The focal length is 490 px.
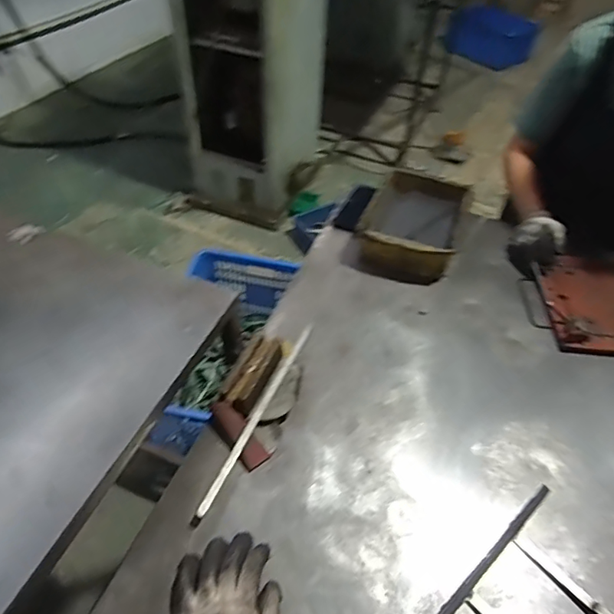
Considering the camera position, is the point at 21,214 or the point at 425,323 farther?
the point at 21,214

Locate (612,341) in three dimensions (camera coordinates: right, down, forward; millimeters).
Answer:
(520, 59, 823)

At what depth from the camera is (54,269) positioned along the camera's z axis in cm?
69.4

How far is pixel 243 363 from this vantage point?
0.73 m

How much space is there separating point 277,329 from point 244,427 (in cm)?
20.3

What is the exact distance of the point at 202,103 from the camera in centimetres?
191.7

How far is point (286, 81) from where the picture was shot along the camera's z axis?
1803 mm

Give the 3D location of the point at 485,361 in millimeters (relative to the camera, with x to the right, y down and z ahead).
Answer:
(293, 89, 799)

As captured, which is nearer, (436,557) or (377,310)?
(436,557)

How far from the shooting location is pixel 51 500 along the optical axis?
491 mm

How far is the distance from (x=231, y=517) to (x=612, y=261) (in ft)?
2.92

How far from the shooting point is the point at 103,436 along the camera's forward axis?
54.6 centimetres

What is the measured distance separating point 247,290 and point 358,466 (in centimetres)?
103.3

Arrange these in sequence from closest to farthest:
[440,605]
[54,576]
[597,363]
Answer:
[440,605]
[597,363]
[54,576]

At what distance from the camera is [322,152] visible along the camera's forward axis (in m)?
2.37

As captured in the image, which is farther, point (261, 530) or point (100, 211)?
point (100, 211)

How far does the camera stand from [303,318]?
2.790 ft

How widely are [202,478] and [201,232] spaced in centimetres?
153.0

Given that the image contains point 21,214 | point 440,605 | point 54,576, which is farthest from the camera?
point 21,214

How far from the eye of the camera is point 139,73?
2.58 metres

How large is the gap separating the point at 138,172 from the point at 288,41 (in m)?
0.97

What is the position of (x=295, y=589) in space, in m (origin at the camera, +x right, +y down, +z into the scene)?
(-0.013, 0.322, 0.553)

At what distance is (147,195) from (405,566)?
6.538 feet
